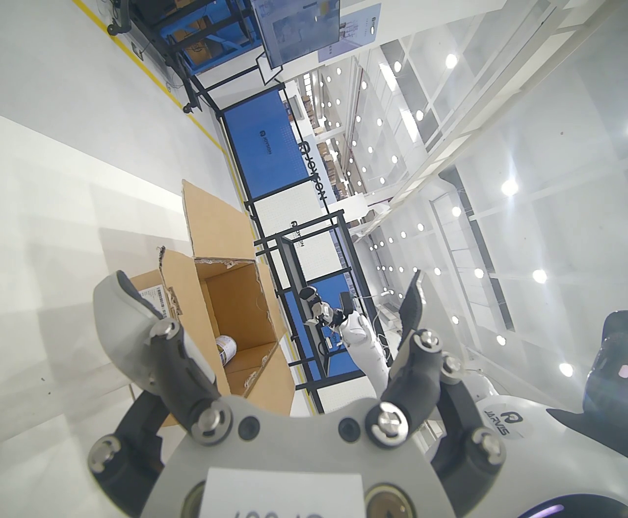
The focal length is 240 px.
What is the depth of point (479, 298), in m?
4.787
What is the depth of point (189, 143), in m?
2.345
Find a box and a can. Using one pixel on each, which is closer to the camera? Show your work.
Box: at (229, 294), depth ≈ 64.1 cm
Can: at (227, 348), depth ≈ 53.9 cm
Compare the depths: 53.9 < 64.1
Closer: can
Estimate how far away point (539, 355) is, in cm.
390.7
